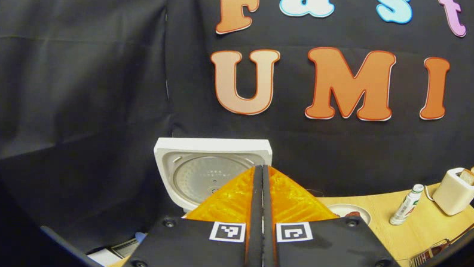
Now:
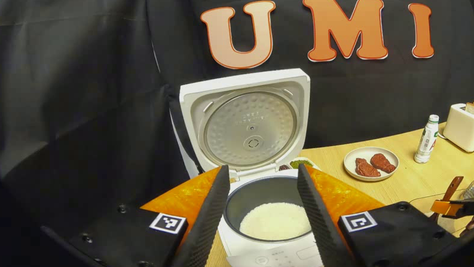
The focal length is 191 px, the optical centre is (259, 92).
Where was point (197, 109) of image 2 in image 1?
[168, 159]
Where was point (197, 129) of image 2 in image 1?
[168, 172]
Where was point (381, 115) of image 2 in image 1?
[372, 174]
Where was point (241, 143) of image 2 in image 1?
[206, 190]
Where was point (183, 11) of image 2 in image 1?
[198, 46]
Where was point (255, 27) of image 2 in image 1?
[258, 76]
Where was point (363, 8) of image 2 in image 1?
[371, 64]
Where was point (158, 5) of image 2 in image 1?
[176, 37]
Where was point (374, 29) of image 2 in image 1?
[380, 88]
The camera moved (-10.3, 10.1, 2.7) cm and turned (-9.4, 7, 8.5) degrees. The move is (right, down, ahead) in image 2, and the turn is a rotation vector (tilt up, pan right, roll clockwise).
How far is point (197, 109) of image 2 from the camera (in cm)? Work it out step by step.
Match in image 1: (168, 159)
Lens distortion: too large to triangulate
Depth: about 32.0 cm
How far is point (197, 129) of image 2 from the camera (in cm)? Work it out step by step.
Match in image 1: (168, 172)
Lens distortion: too large to triangulate
Depth: about 33.6 cm
